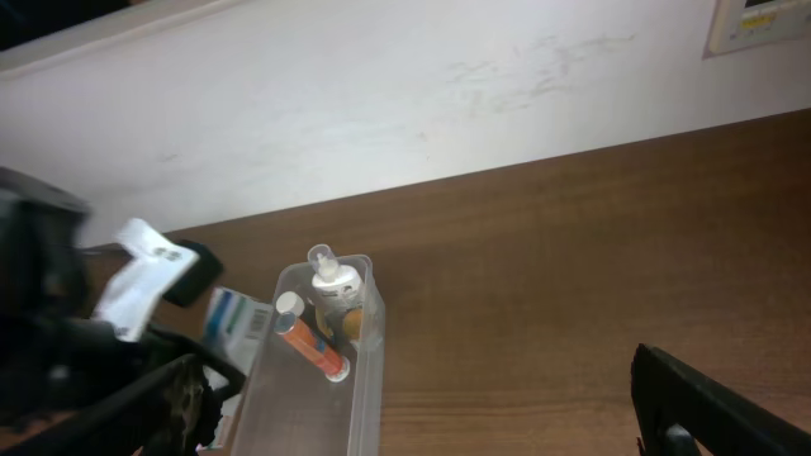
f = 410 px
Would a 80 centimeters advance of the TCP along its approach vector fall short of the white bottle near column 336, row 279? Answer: no
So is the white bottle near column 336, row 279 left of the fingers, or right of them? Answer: left
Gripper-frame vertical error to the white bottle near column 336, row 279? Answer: down 20.8 centimeters
